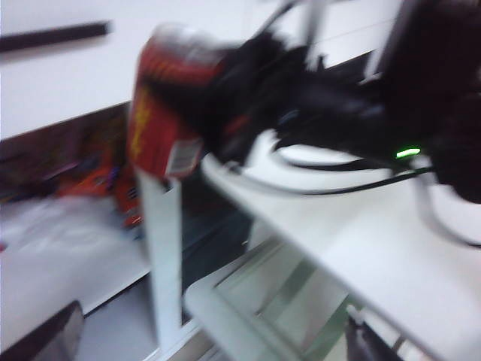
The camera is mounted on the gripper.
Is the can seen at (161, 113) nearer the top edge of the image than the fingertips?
Yes.

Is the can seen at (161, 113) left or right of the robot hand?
Left.

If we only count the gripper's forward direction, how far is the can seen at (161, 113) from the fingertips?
About 6.5 in.

